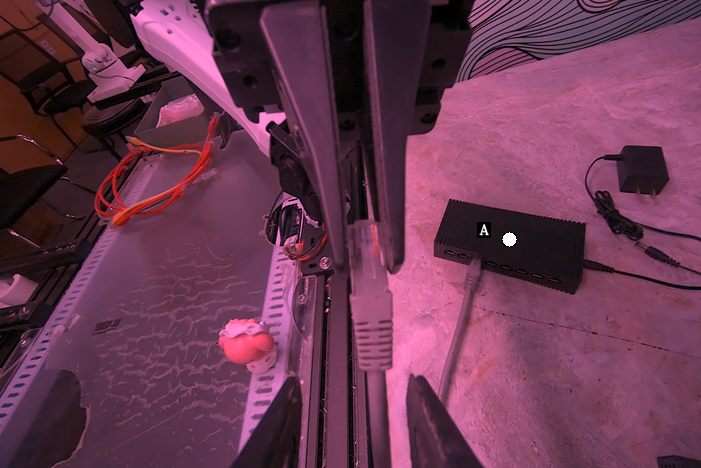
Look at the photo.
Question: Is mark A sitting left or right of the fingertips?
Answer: right

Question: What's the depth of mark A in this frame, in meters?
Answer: 0.311

